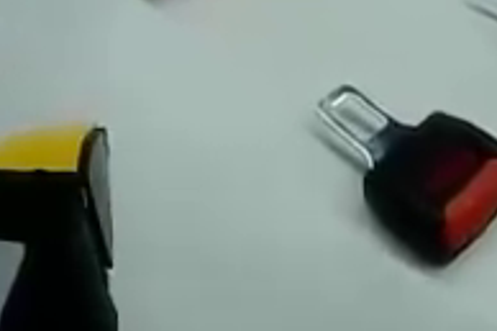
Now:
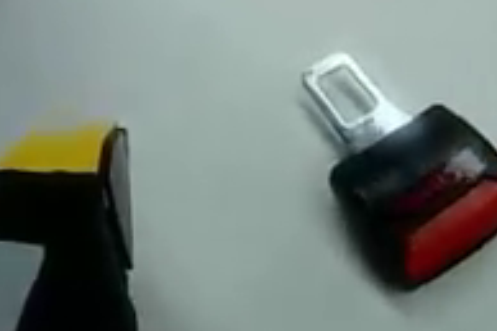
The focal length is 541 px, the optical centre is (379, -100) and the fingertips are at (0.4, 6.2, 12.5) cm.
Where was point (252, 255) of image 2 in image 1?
[303, 261]
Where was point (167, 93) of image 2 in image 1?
[190, 138]
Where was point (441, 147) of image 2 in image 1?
[449, 140]
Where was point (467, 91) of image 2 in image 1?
[448, 102]
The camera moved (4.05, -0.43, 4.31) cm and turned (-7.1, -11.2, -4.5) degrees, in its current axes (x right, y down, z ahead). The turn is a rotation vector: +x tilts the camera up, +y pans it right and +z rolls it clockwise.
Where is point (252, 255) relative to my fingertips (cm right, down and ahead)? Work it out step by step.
Match in image 1: (303, 261)
Lens distortion: large, but it has little effect on this depth
Corrected for the turn = (303, 261) rotated by (7.1, 11.2, 4.5) degrees = (388, 165)
Disparity in x = 388 − 252 = 136 px
Pixels from centre = 388 − 379 = 9 px
Depth = (focal length × move right − pixels from centre × move ahead) ÷ disparity = (541 × 4.05 − 9 × 4.31) ÷ 136 = (2191.05 − 38.79) ÷ 136 = 2152.26 ÷ 136 = 15.8 cm
Right of the camera ≈ -4.5 cm
Down from the camera ≈ 12.6 cm
Offset = (right, down, depth) − fingertips = (-4.5, 12.6, 15.8) − (0.4, 6.2, 12.5) = (-4.9, 6.4, 3.3) cm
Would closing now pinch that exact spot? no
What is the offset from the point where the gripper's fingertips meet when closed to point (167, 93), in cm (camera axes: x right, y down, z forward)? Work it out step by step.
Match in image 1: (190, 138)
Lens distortion: large, but it has little effect on this depth
Corrected for the turn = (190, 138) rotated by (7.1, 11.2, 4.5) degrees = (294, 42)
Disparity in x = 294 − 167 = 127 px
Pixels from centre = 294 − 379 = -85 px
Depth = (focal length × move right − pixels from centre × move ahead) ÷ disparity = (541 × 4.05 − (-85) × 4.31) ÷ 127 = (2191.05 − (-366.35)) ÷ 127 = 2557.4 ÷ 127 = 20.1 cm
Right of the camera ≈ -8.8 cm
Down from the camera ≈ 8.0 cm
Offset = (right, down, depth) − fingertips = (-8.8, 8.0, 20.1) − (0.4, 6.2, 12.5) = (-9.2, 1.8, 7.6) cm
Would closing now pinch that exact spot? no
